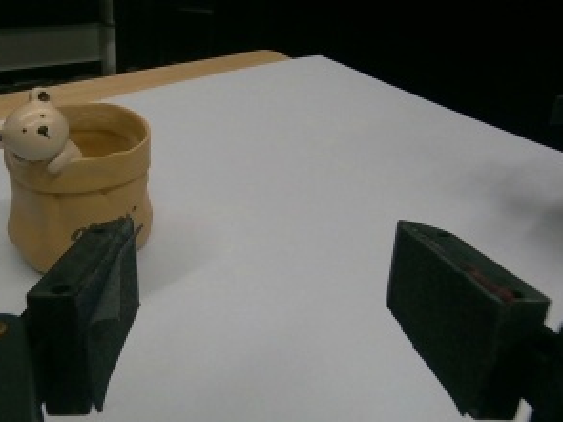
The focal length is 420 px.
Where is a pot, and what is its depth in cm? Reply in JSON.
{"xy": [79, 188], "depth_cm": 21.0}
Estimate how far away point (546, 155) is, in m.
0.474
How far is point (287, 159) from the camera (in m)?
0.393
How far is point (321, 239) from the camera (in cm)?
30.7
